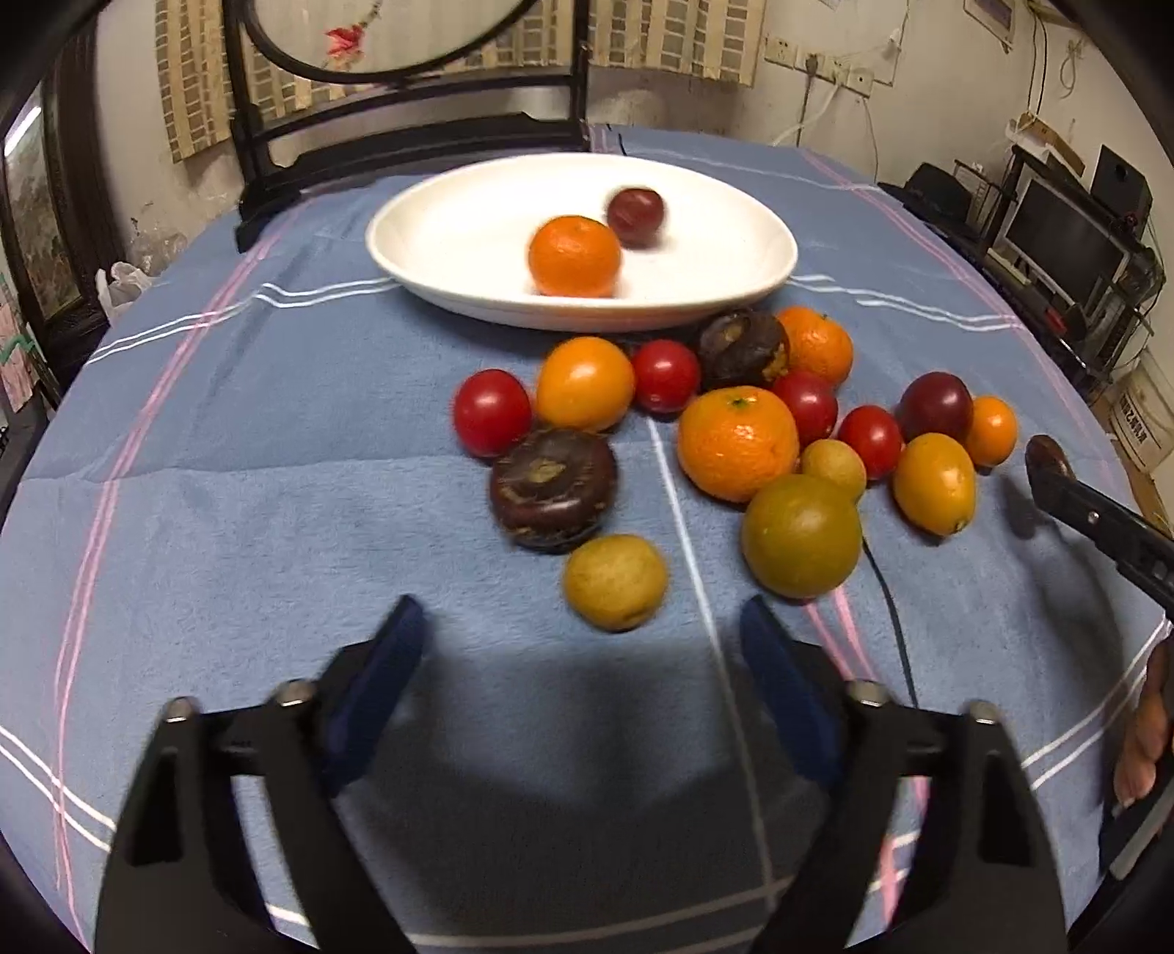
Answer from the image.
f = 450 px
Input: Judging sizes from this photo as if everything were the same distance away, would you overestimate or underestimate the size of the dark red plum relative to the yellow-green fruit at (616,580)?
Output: Underestimate
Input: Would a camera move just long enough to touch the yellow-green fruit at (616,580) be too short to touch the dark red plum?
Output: Yes
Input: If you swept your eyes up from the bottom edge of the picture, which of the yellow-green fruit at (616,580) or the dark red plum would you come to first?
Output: The yellow-green fruit
